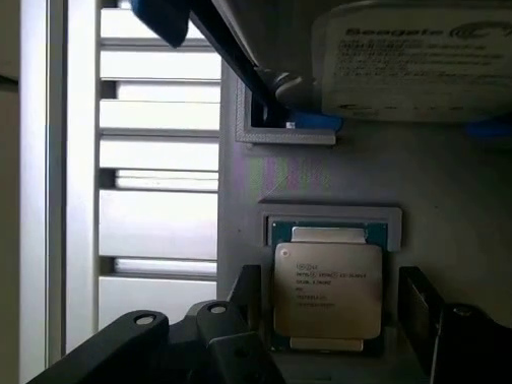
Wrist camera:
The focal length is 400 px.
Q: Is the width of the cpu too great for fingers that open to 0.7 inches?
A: yes
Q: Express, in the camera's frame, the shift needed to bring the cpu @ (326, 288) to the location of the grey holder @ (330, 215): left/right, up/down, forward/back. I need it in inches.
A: 0.1 to the right, 1.0 up, 0.2 forward
